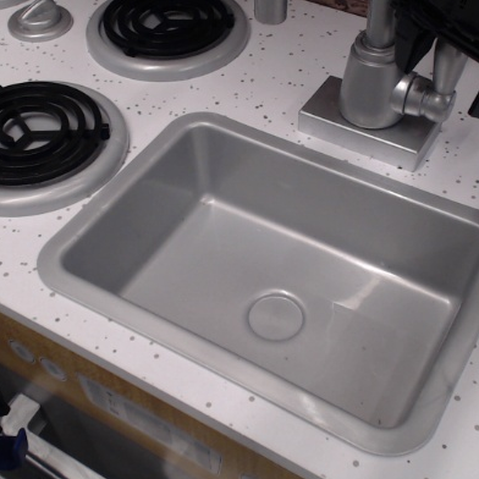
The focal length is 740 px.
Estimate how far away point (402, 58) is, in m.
0.451
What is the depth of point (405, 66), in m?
0.457
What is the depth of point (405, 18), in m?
0.422
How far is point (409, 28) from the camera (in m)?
0.425
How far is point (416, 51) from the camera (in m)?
0.454
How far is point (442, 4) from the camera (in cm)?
40.4
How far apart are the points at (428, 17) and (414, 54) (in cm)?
3.7
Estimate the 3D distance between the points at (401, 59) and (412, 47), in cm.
1.8
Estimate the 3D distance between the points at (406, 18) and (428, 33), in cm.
3.5
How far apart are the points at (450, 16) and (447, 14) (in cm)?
0.2
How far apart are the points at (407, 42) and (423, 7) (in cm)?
2.4
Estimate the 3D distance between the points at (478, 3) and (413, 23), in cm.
4.7
